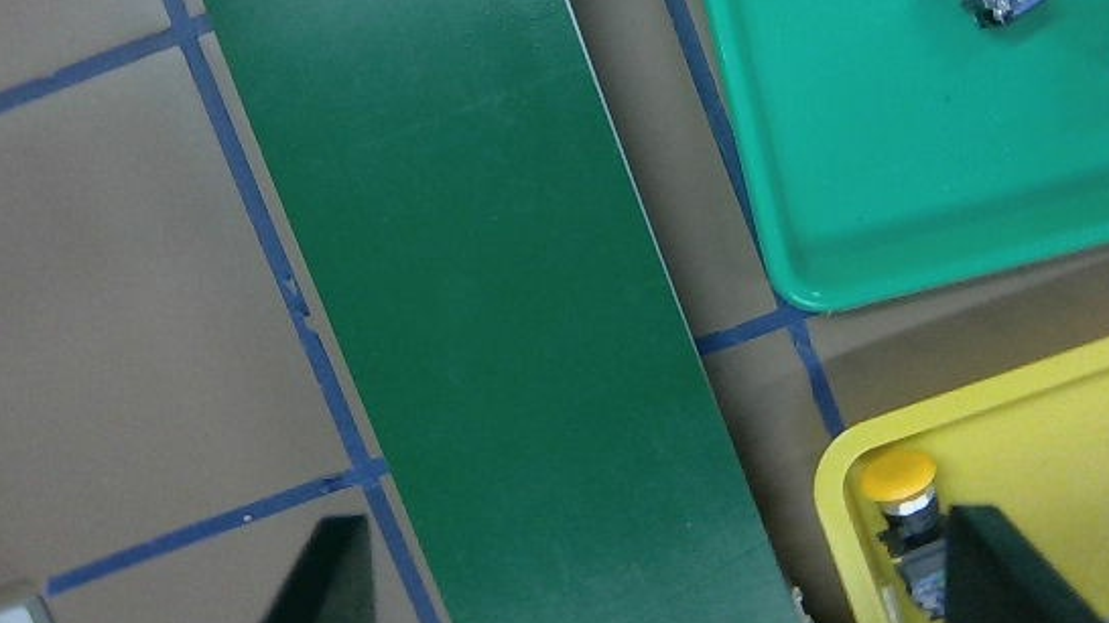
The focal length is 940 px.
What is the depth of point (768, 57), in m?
0.48
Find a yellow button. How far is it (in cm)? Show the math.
Location: (896, 477)
Edges: (862, 475), (935, 475)
Span in pixels = 935 - 862 = 73 px
Actual span: about 3.5 cm
Depth = focal length * actual span / span in pixels = 940 * 3.5 / 73 = 45.1 cm
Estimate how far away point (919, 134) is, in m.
0.48
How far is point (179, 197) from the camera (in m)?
0.48
